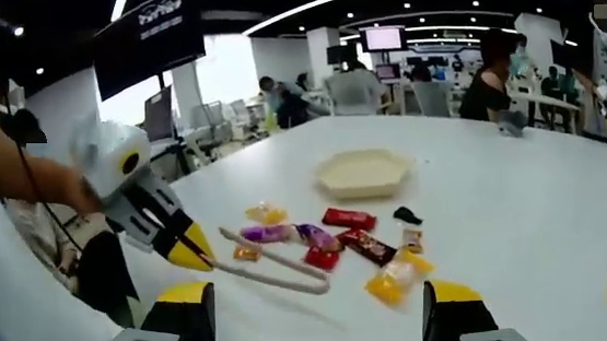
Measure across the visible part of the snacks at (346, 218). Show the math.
Real size: about 8.3 cm
Edges: (323, 215), (375, 223)
Apparent size = sqrt((375 - 323)^2 + (223 - 215)^2) = 53 px
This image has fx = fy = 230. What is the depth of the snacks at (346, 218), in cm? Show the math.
Distance = focal length * real size / apparent size = 230 * 8.3 / 53 = 36.0 cm
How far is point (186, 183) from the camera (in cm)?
66.4
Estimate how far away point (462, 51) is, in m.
4.595
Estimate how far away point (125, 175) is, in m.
0.162
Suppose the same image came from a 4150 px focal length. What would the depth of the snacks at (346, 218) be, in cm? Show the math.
Distance = focal length * real size / apparent size = 4150 * 8.3 / 53 = 649.9 cm
